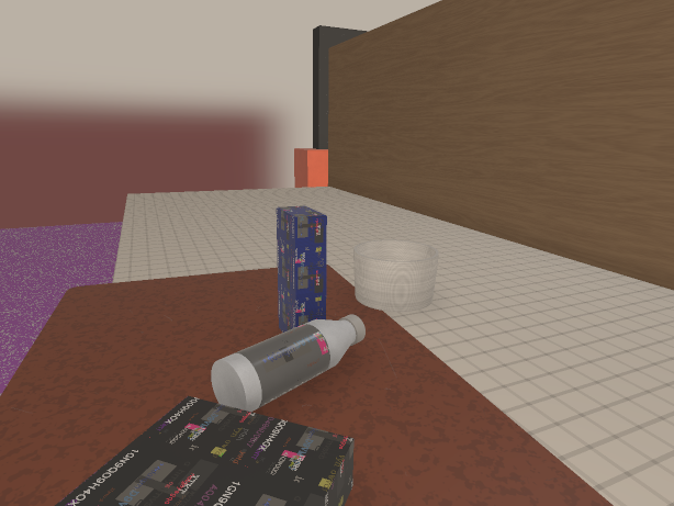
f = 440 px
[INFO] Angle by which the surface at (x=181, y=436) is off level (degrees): 0
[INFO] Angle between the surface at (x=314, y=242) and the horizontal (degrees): 90
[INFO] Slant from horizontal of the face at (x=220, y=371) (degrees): 90
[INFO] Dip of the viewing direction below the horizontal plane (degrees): 16
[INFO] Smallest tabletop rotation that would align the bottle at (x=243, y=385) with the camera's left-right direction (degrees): 47
